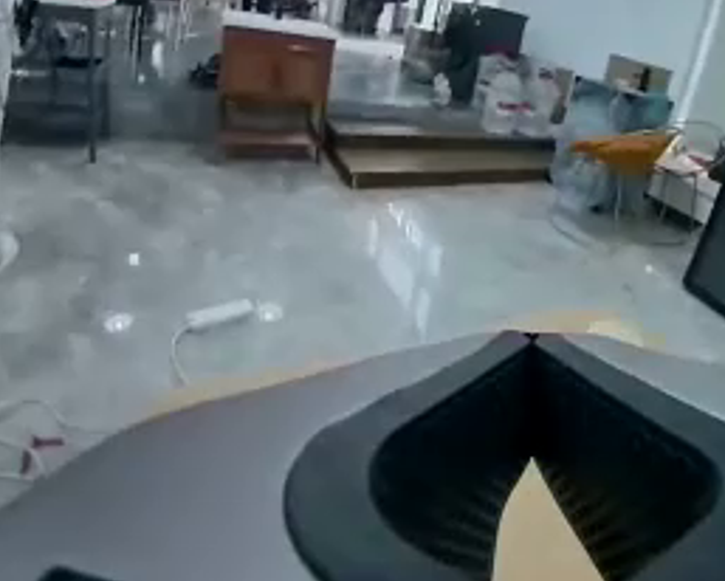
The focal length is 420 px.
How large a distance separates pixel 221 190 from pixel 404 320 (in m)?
1.204

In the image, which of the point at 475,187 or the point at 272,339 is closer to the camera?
the point at 272,339

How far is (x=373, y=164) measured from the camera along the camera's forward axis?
8.077ft

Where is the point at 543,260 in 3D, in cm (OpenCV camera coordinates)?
(84.7, -10.5, 196.2)

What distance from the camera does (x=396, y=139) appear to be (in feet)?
8.664

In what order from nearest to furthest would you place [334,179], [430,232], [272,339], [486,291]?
[272,339]
[486,291]
[430,232]
[334,179]

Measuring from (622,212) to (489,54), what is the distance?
69.64 inches

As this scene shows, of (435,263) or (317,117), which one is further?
(317,117)

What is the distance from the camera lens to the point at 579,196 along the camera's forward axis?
2479 millimetres

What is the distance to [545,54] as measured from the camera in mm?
3154

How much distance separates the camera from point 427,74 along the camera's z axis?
3.771m

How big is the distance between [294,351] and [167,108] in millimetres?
1886

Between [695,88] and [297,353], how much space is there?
2.867m

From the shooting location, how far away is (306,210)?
2.180 metres

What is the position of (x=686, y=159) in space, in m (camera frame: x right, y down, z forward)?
(2.123, -0.736, 2.175)

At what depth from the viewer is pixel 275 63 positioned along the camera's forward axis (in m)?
2.165

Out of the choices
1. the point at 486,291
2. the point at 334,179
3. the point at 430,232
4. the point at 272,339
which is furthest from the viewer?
the point at 334,179

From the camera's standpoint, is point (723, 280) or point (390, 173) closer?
point (723, 280)

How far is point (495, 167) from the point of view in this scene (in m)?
2.632

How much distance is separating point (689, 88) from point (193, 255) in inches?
120.04

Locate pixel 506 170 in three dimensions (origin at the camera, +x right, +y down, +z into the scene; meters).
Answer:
(0.929, -0.765, 2.658)

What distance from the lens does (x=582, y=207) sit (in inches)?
97.15

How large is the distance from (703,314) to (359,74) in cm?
349.2
